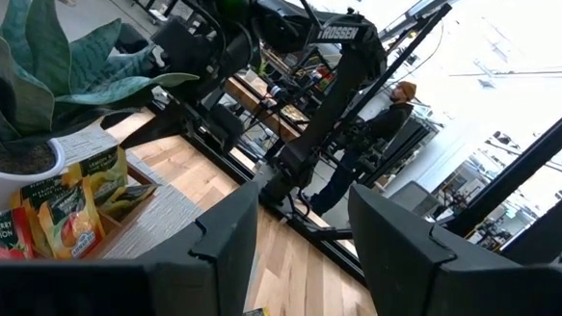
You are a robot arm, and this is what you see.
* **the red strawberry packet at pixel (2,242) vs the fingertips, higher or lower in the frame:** Lower.
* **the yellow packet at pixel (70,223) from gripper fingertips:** 27.9 cm.
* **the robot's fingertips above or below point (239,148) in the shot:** Below.
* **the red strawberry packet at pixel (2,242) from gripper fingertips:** 26.1 cm.
